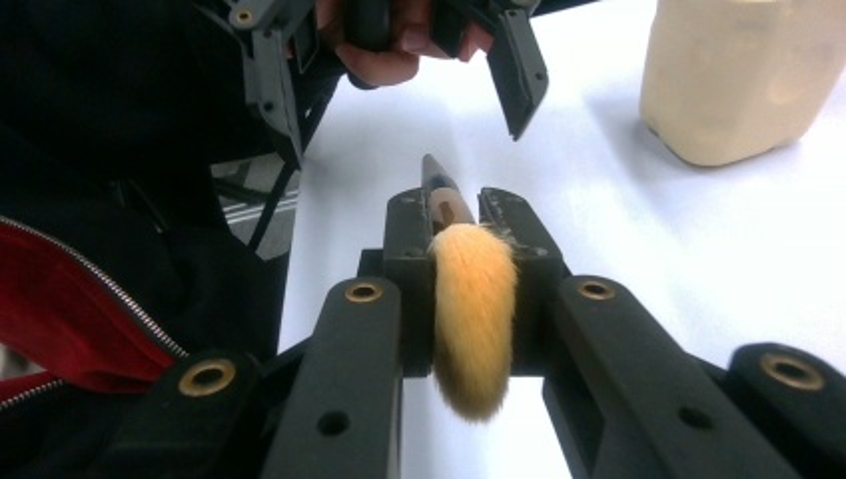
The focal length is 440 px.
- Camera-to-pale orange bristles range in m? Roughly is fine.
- approx. 0.07 meters
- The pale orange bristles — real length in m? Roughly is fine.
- approx. 0.03 meters
